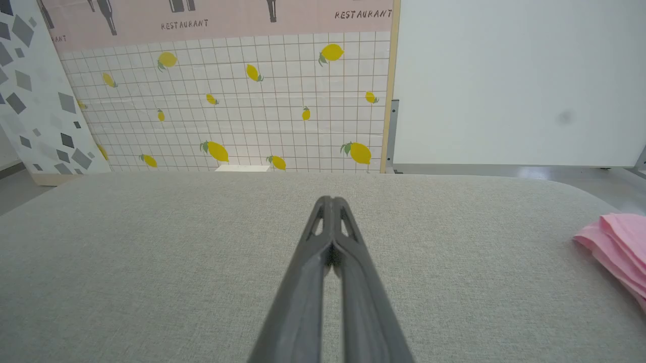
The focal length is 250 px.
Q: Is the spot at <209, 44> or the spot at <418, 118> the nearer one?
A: the spot at <209, 44>
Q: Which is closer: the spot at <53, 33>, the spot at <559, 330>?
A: the spot at <559, 330>
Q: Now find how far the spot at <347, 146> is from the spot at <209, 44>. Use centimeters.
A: about 60.0 cm
